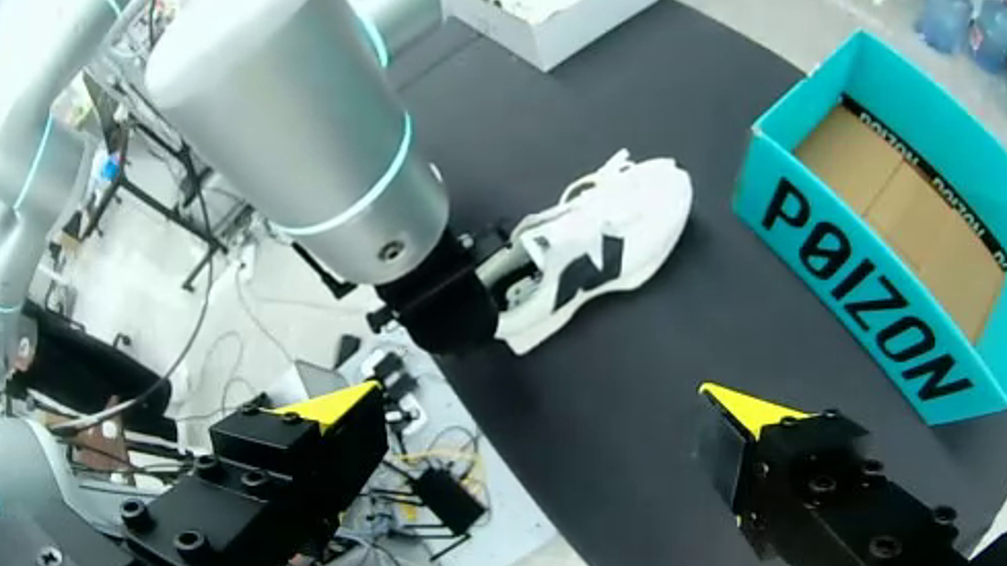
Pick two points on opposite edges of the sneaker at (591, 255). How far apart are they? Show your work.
Physical size ≈ 11.3 cm
Edges: (558, 204), (615, 290)
Size in pixels = √((615 − 558)² + (290 − 204)²) = 103 px
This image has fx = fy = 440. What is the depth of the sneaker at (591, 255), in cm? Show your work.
Depth = focal length × physical size / size in pixels = 440 × 11.3 / 103 = 48.3 cm
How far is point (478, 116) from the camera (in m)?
0.686
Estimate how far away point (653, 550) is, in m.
0.371
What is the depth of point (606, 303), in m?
0.507
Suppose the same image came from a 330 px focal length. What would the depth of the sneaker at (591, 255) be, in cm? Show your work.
Depth = focal length × physical size / size in pixels = 330 × 11.3 / 103 = 36.2 cm
